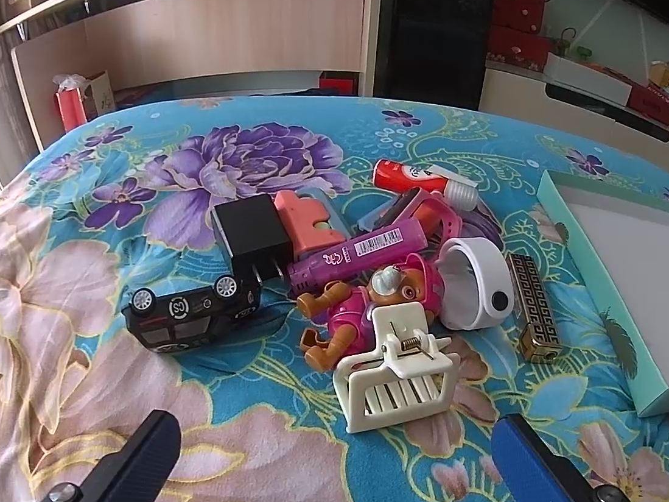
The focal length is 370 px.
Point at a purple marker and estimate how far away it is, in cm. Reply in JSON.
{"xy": [381, 247], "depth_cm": 20.0}
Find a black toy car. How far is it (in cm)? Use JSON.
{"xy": [192, 318], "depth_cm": 17.1}
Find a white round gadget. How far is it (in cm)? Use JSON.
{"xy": [473, 261], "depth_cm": 17.7}
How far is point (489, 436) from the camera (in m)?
0.158
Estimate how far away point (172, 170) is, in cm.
30.9
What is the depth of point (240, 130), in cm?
36.7
